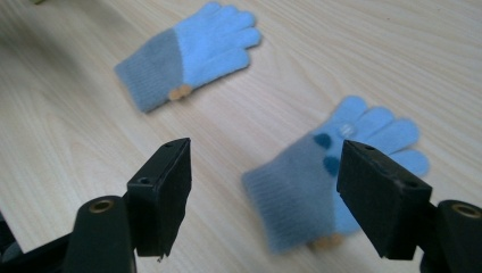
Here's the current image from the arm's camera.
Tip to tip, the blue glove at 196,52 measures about 133 mm.
